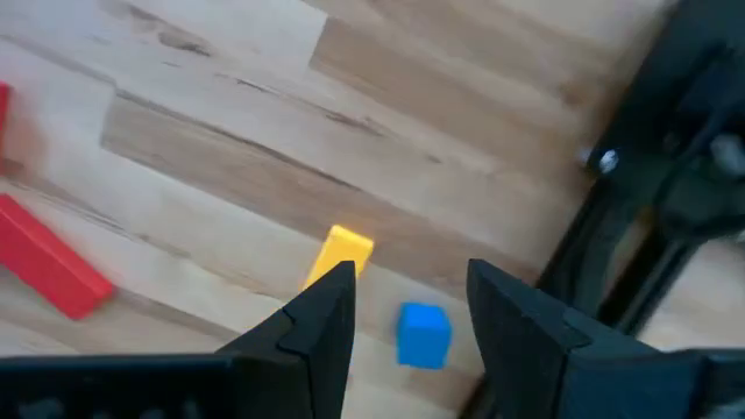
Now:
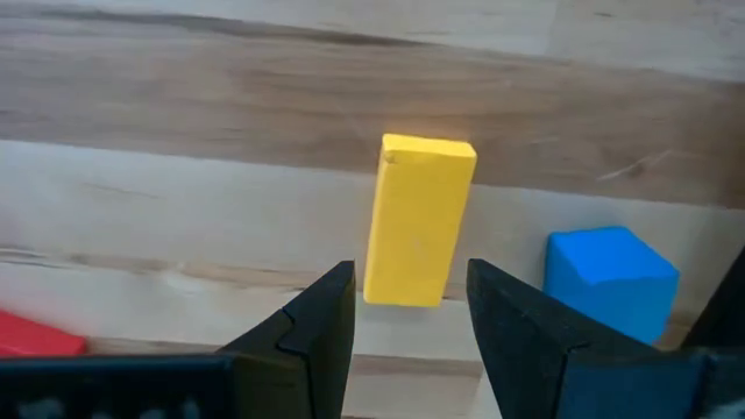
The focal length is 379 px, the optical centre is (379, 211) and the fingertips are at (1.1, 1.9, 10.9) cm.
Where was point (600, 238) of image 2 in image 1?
[426, 309]
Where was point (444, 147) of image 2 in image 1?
[359, 239]
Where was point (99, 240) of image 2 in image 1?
[162, 230]
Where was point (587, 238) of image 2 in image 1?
[420, 308]
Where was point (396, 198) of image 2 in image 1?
[328, 258]
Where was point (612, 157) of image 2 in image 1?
[439, 269]
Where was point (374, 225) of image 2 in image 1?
[314, 266]
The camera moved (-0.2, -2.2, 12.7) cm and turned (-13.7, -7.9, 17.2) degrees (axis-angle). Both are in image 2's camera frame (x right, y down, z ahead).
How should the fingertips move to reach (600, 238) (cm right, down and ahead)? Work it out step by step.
In image 1: (426, 309)
Lens distortion: small
Without the rotation = (426, 309) rotated by (13.7, 7.9, -17.2) degrees = (492, 193)
Disparity in x = 492 − 600 = -108 px
Pixels from centre = 492 − 379 = 113 px
Depth = (focal length × move right − pixels from centre × move ahead) / disparity = (379 × (-0.2) − 113 × 12.7) / (-108) = (-75.8 − 1435.1) / (-108) = -1510.9 / (-108) = 14.0 cm
Right of the camera = (x − centre x) × depth / focal length = (600 − 379) × 14.0 / 379 = 8.2 cm
Down from the camera = (y − centre y) × depth / focal length = (238 − 211) × 14.0 / 379 = 1.0 cm
Offset = (right, down, depth) − fingertips = (8.2, 1.0, 14.0) − (1.1, 1.9, 10.9) = (7.1, -0.9, 3.1) cm
Between the fingers? no
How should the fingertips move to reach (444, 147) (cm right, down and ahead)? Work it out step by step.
In image 1: (359, 239)
Lens distortion: small, but there's too little parallax to triangulate reliably
Depth by eye ≈ 12.0 cm
Right of the camera = (x − centre x) × depth / focal length = (444 − 379) × 12.0 / 379 = 2.1 cm
Down from the camera = (y − centre y) × depth / focal length = (147 − 211) × 12.0 / 379 = -2.0 cm
Offset = (right, down, depth) − fingertips = (2.1, -2.0, 12.0) − (1.1, 1.9, 10.9) = (1.0, -3.9, 1.1) cm
Between the fingers? no
